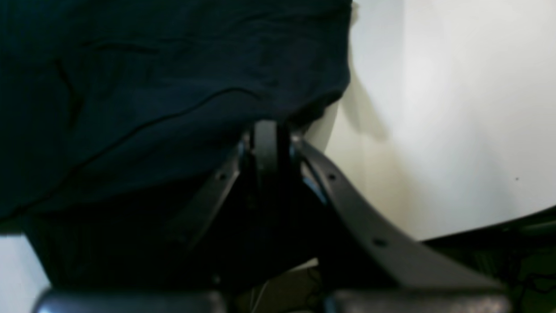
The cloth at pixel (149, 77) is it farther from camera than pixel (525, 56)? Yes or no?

no

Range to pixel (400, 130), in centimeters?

23.3 cm

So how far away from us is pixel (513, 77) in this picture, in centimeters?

26.5 cm

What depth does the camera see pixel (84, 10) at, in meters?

0.237 m

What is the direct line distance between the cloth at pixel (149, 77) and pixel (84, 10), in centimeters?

10.9 cm

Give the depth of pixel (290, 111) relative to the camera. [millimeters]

197 mm

